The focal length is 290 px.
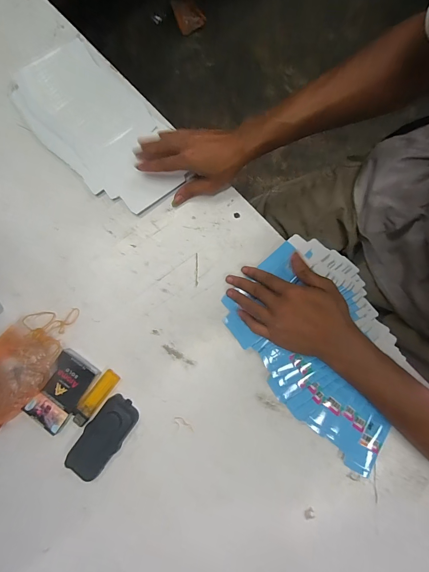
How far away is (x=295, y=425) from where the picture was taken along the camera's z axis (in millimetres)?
398

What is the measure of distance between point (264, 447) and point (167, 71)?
140.3 centimetres

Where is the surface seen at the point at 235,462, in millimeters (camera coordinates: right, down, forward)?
(28, 235, 398)

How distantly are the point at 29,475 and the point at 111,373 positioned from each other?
0.547 ft

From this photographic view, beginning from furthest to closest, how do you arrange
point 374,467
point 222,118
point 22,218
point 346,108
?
point 222,118, point 22,218, point 374,467, point 346,108

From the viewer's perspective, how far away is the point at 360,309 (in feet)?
1.304

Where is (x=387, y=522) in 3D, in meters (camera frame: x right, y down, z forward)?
(0.216, 0.295, 0.379)

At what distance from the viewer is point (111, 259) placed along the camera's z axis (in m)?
0.440

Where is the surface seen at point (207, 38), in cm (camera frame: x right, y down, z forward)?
(-3.2, -105.2, 118.2)

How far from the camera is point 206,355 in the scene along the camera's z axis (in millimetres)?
419

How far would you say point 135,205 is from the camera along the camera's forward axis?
1.466 feet

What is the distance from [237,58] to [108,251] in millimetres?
1216

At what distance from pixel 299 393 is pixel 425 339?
0.745 ft

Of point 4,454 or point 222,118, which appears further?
point 222,118

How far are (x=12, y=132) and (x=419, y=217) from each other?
63.6 cm

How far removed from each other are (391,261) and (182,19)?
141.4 centimetres

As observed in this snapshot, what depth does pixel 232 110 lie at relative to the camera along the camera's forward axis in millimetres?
1257

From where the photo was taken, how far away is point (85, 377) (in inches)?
16.05

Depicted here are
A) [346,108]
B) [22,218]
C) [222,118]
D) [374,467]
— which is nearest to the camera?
[346,108]

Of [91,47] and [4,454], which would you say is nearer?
[4,454]

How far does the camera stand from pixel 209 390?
0.411 m

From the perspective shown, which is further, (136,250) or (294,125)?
(136,250)

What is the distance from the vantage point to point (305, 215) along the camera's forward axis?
48.0 centimetres
